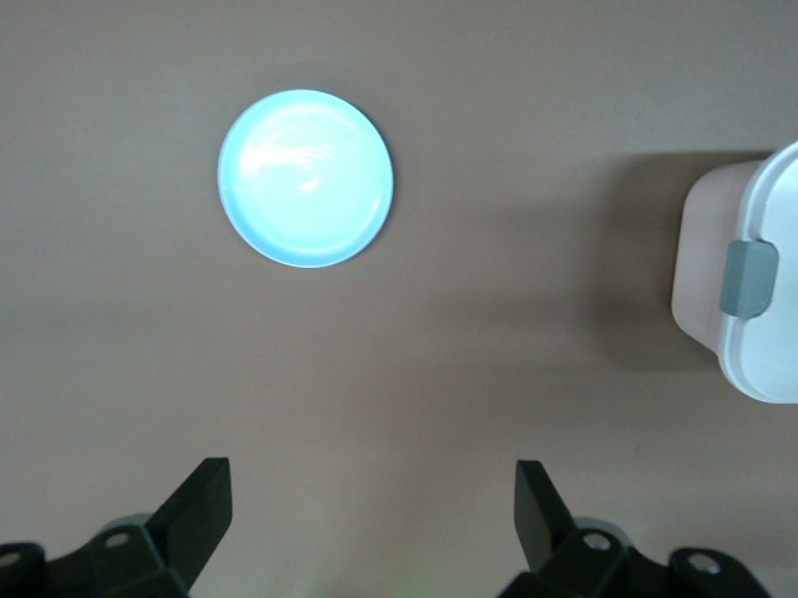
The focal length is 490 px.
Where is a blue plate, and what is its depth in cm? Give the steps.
Pixel: (306, 173)
Opposite edges: (305, 90), (305, 267)
Span in the image = 267 − 90 = 177 px
True span ≈ 18.6 cm
Depth = focal length × true span ÷ span in the image = 490 × 18.6 ÷ 177 = 51.5 cm
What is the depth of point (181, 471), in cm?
62.1
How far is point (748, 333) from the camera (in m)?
0.418
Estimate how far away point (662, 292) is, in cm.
56.7
